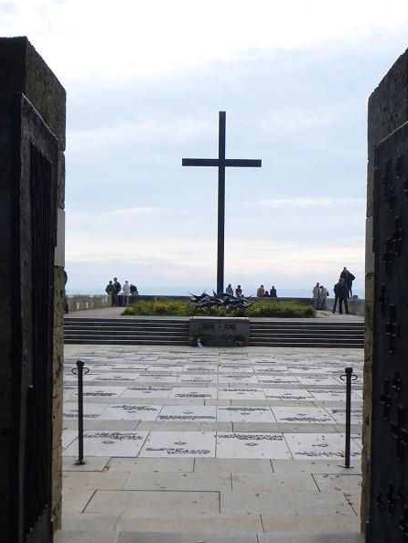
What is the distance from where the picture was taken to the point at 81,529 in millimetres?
4730

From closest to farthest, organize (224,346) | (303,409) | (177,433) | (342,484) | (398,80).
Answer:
1. (398,80)
2. (342,484)
3. (177,433)
4. (303,409)
5. (224,346)

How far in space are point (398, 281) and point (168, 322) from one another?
20.1 m

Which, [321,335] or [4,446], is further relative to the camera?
[321,335]

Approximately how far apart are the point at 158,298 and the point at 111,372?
2057cm

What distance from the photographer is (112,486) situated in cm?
600

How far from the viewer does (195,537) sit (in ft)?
14.8

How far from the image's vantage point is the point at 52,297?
14.5 ft

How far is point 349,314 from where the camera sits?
30.8 metres

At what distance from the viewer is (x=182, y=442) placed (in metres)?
7.90

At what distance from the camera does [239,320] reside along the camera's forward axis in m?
22.7

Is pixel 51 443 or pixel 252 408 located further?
pixel 252 408

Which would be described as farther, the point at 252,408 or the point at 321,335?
the point at 321,335

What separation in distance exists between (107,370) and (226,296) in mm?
12108

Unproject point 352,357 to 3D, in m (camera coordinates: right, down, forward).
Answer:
(4.44, 2.59, 18.89)

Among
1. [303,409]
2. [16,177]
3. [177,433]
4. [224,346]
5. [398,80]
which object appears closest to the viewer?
[16,177]

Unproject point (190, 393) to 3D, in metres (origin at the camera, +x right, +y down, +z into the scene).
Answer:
(-0.25, 2.32, 12.06)

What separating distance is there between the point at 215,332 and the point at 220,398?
10746 mm

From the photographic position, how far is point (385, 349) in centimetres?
409

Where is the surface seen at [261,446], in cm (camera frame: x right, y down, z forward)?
(70, 215, 773)

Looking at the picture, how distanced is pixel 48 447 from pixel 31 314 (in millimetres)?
1004

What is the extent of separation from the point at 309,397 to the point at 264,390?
106 centimetres

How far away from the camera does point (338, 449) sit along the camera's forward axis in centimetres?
766
